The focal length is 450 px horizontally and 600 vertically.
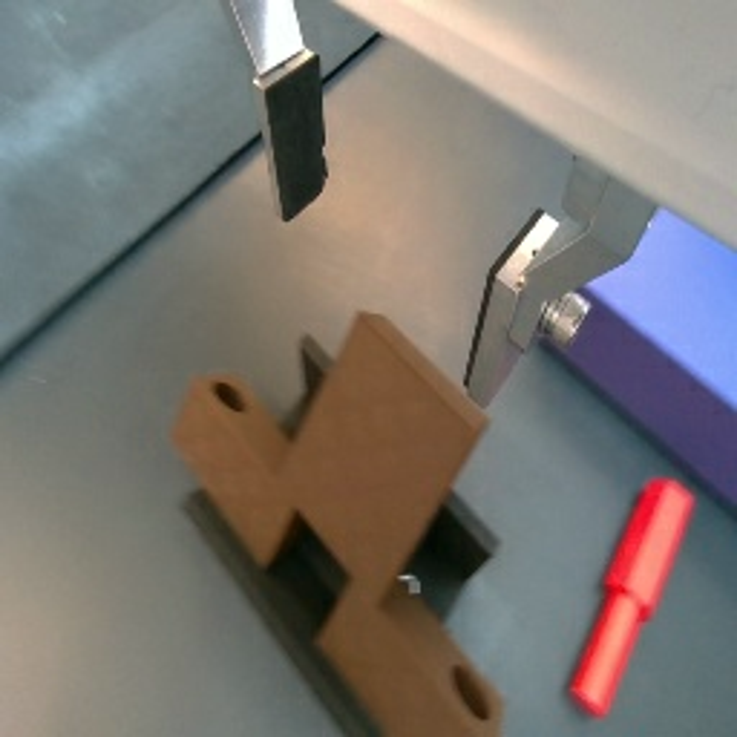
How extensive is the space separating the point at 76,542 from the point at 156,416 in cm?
6.4

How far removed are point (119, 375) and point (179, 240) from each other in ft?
0.274

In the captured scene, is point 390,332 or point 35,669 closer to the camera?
point 390,332

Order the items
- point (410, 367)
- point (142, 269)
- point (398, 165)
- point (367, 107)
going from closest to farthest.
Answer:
point (410, 367), point (142, 269), point (398, 165), point (367, 107)

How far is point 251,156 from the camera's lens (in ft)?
1.129

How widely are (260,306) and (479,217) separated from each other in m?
0.166

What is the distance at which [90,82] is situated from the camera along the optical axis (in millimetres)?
283

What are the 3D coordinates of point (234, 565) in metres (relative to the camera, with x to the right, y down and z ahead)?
(-0.056, 0.066, 0.199)

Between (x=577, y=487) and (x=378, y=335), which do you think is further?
(x=577, y=487)

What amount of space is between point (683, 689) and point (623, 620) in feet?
0.144

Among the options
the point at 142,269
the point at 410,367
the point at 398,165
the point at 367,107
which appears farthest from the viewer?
the point at 367,107

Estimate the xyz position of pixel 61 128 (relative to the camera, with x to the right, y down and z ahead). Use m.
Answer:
(-0.185, -0.112, 0.276)

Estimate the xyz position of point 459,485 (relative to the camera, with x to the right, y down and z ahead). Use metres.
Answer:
(0.056, 0.050, 0.255)

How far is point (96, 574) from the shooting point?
0.230 metres

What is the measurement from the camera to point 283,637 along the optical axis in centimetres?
18.9

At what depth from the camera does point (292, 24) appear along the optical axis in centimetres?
13.0

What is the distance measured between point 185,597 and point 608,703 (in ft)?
0.702

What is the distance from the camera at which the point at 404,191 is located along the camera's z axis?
0.336 meters

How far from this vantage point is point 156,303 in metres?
0.292

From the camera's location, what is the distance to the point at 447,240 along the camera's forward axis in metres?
0.321

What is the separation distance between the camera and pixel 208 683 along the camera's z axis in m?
0.214

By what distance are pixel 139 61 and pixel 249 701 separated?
0.300 meters

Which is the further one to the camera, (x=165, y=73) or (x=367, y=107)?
(x=367, y=107)
